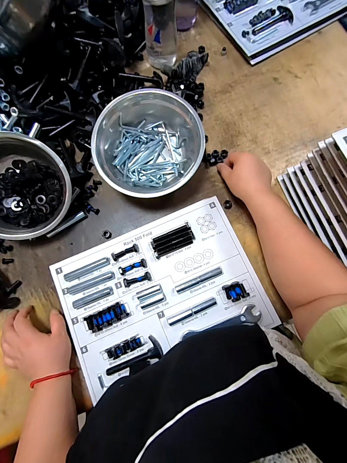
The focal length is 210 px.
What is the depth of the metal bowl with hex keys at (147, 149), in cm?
43.9
